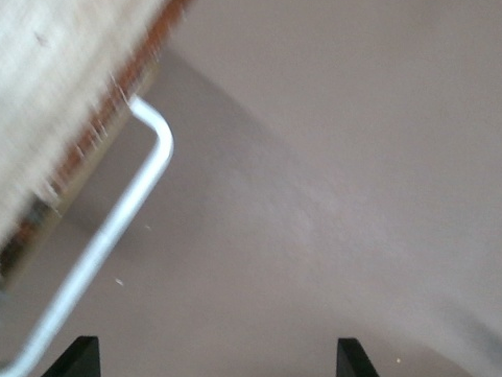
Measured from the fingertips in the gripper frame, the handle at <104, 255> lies 4 inches to the left, 0 inches up and 7 inches forward.
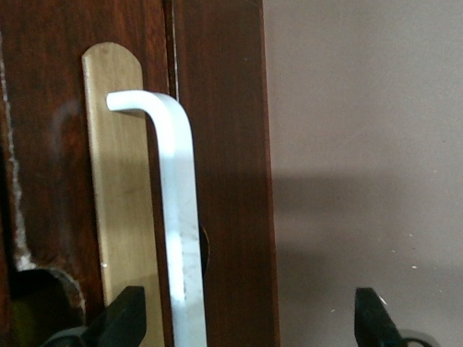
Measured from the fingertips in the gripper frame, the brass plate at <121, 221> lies 2 inches to the left, 2 inches up and 0 inches back.
